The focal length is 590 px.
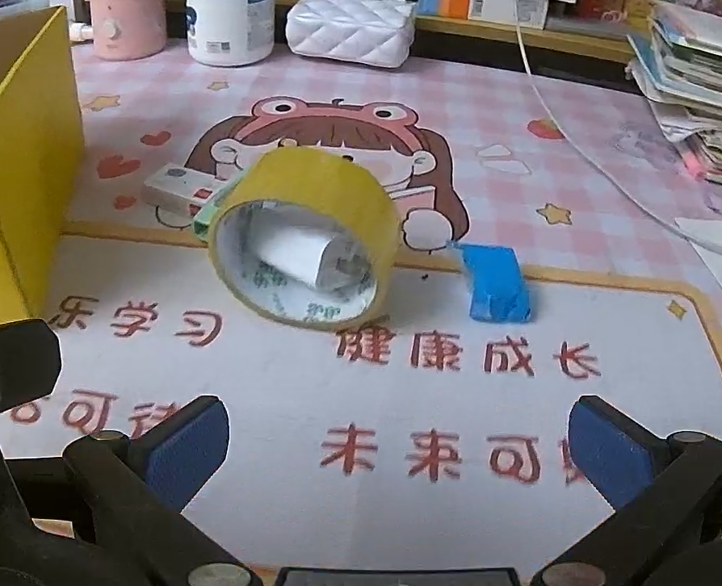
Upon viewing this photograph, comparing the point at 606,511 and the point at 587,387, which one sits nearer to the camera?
the point at 606,511

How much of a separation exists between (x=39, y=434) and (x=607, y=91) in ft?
2.044

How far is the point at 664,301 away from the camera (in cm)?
34.6

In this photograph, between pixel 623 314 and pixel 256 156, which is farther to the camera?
pixel 256 156

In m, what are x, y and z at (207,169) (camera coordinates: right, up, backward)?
(-0.113, 0.090, -0.426)

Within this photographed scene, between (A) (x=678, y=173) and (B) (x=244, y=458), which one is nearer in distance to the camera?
(B) (x=244, y=458)

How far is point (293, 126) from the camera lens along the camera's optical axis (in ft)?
1.586

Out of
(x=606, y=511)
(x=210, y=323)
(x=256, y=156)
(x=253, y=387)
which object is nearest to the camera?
(x=606, y=511)

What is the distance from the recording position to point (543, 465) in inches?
10.17

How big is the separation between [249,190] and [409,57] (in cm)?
41.2

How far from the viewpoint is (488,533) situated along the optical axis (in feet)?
0.763

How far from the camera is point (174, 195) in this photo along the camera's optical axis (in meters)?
0.374

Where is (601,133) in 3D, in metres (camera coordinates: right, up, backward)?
(0.223, 0.147, -0.517)

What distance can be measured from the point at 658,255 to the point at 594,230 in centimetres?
4.9

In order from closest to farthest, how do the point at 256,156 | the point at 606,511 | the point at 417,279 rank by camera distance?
the point at 606,511 → the point at 417,279 → the point at 256,156

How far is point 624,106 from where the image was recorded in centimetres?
57.0

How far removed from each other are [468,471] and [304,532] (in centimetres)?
7.7

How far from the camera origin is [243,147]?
45.3 cm

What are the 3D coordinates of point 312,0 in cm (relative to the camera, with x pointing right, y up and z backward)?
(-5.3, 30.1, -57.1)

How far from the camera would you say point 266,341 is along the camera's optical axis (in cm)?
30.7

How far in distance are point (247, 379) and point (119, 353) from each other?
2.77 inches

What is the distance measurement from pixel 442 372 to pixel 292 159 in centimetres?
12.8

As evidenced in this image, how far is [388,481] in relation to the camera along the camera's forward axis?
250mm
